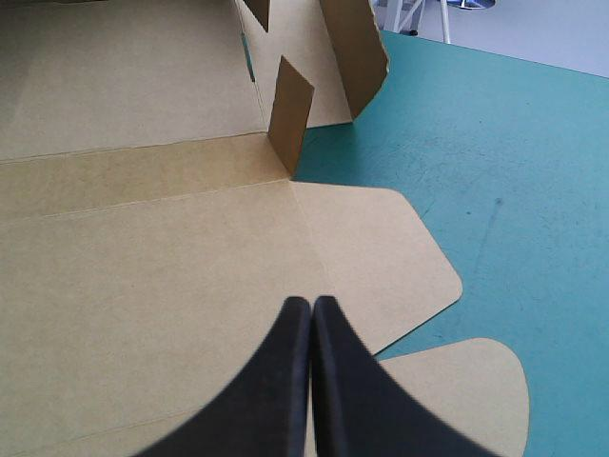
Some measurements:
By my estimate, pixel (x=488, y=268) is 37 centimetres from the camera.
The photo places pixel (x=184, y=299) at a depth of 33 centimetres.
Pixel (x=421, y=424) is at a depth of 7 centimetres.
